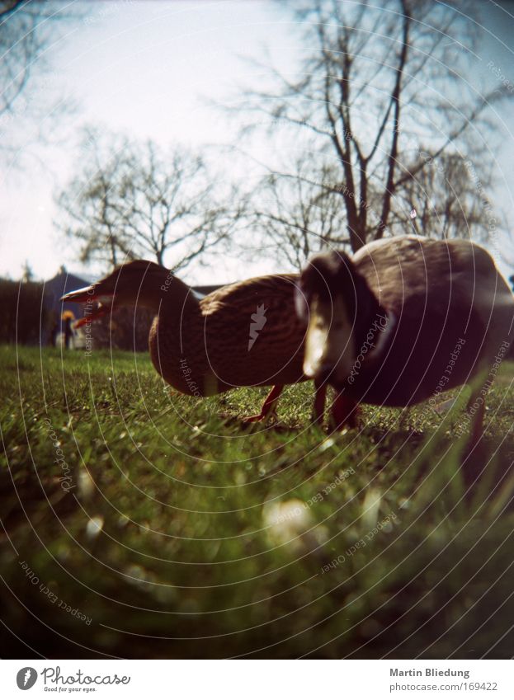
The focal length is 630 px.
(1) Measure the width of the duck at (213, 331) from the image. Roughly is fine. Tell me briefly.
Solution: Edge to edge, the duck at (213, 331) spans 6 in.
